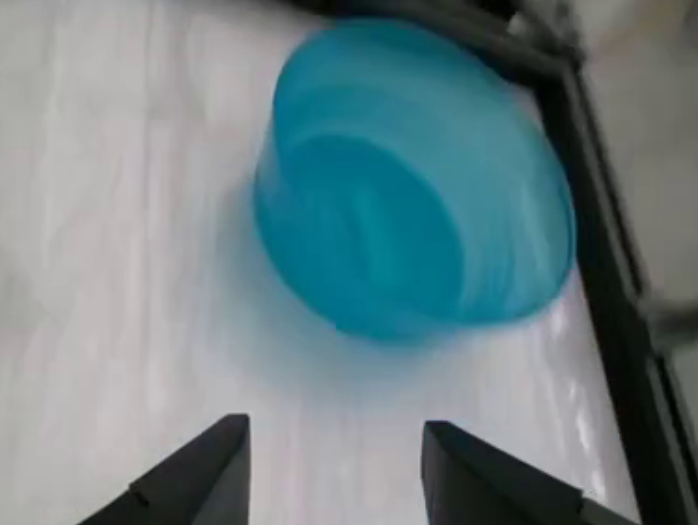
Fingers up or down in cam image for the cyan bowl located at (413, 182): Up.
TCP approach distance the cyan bowl located at (413, 182): 0.19m.
the cyan bowl located at (413, 182) sideways distance from gripper: Right by 0.05m.
